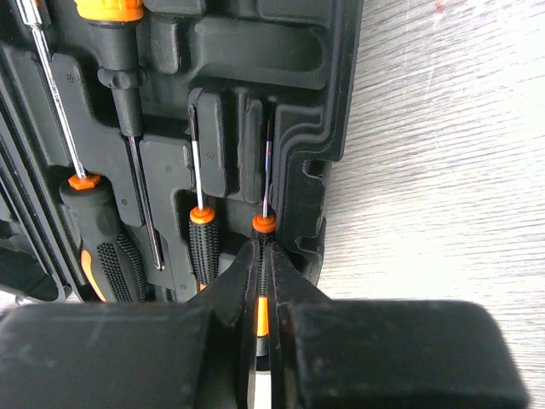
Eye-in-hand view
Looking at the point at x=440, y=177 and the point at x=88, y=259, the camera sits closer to the point at x=440, y=177.
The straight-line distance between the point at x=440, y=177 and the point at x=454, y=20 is 54 millimetres.
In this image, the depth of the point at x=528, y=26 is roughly 96 millimetres.
